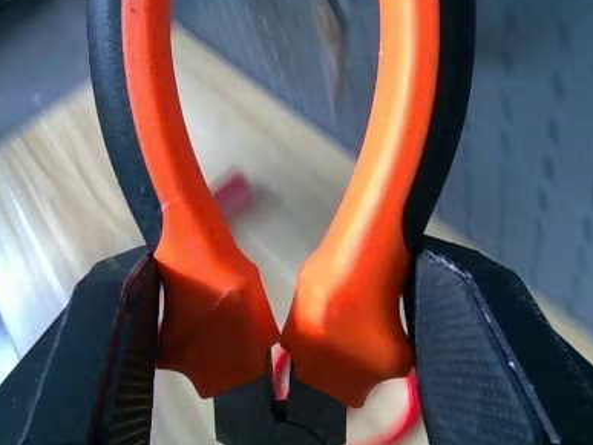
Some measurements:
closer to camera (pixel (314, 145) vs pixel (127, 34)) = pixel (127, 34)
closer one (pixel (305, 125), pixel (345, 215)) = pixel (345, 215)
pixel (184, 367) vs pixel (17, 192) closest = pixel (184, 367)
measured depth of pixel (49, 172) (millimeters) = 532
pixel (17, 192) to pixel (127, 34) straight line (millimeters) = 500
straight-line distance pixel (49, 172) to pixel (184, 367) (millimeters) = 491
